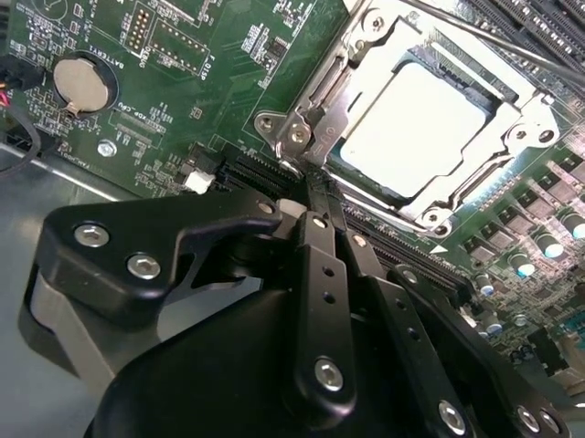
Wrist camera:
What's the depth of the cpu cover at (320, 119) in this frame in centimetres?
13.7
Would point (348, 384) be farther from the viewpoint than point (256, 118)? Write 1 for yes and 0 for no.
0
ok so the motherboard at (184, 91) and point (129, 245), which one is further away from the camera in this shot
motherboard at (184, 91)
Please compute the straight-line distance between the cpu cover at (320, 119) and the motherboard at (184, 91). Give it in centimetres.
5.3
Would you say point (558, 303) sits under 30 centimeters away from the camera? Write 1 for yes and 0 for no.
1
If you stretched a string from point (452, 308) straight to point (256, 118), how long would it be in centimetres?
9.7
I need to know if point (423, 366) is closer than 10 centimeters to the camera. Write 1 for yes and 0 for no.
1
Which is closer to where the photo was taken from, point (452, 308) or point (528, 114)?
point (452, 308)
